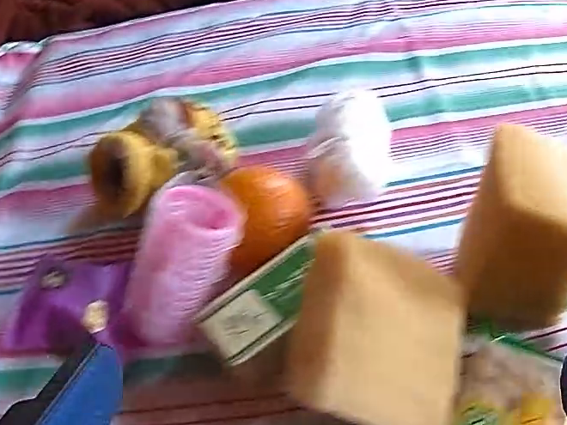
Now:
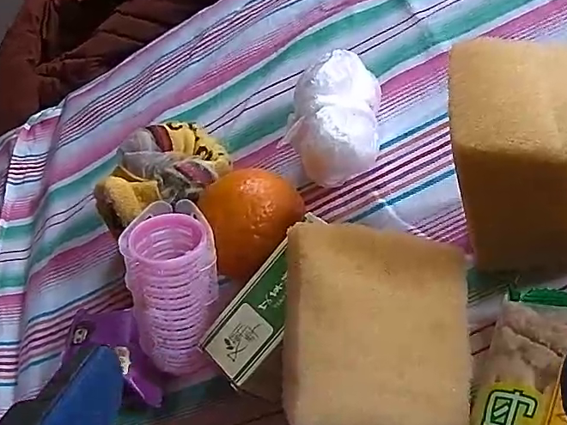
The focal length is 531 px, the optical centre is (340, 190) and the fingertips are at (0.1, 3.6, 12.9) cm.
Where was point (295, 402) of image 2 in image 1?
[316, 385]
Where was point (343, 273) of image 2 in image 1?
[373, 283]
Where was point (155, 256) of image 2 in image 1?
[189, 223]
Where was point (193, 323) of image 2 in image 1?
[196, 296]
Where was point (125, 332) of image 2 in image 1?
[102, 289]
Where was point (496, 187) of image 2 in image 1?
[526, 243]
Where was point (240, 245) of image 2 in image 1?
[258, 236]
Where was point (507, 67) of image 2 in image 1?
[548, 153]
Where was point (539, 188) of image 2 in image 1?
[550, 254]
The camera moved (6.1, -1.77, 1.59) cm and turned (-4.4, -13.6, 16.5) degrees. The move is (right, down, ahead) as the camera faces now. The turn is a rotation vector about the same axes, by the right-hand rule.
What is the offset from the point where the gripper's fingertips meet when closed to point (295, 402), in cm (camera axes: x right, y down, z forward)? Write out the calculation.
Same point in image 1: (316, 385)
Lens distortion: large, but it has little effect on this depth
Without the rotation = (316, 385) rotated by (4.4, 13.6, -16.5) degrees = (492, 326)
Disparity in x = 492 - 295 = 197 px
Pixels from centre = 492 - 340 = 152 px
Depth = (focal length * move right - pixels from centre * move ahead) / disparity = (531 * 6.1 - 152 * 1.59) / 197 = (3239.1 - 241.68) / 197 = 2997.42 / 197 = 15.2 cm
Right of the camera: about -1.3 cm
Down from the camera: about 6.5 cm
Offset = (right, down, depth) - fingertips = (-1.3, 6.5, 15.2) - (0.1, 3.6, 12.9) = (-1.4, 2.9, 2.3) cm
Is that point where the fingertips would close? no
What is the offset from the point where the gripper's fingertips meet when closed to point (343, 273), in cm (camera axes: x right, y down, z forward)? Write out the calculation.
Same point in image 1: (373, 283)
Lens distortion: small
Without the rotation = (373, 283) rotated by (4.4, 13.6, -16.5) degrees = (522, 213)
Disparity in x = 522 - 343 = 179 px
Pixels from centre = 522 - 340 = 182 px
Depth = (focal length * move right - pixels from centre * move ahead) / disparity = (531 * 6.1 - 182 * 1.59) / 179 = (3239.1 - 289.38) / 179 = 2949.72 / 179 = 16.5 cm
Right of the camera = (x - centre x) * depth / focal length = (343 - 340) * 16.5 / 531 = 0.1 cm
Down from the camera = (y - centre y) * depth / focal length = (273 - 190) * 16.5 / 531 = 2.6 cm
Offset = (right, down, depth) - fingertips = (0.1, 2.6, 16.5) - (0.1, 3.6, 12.9) = (0.0, -1.0, 3.6) cm
Is that point where the fingertips would close? no
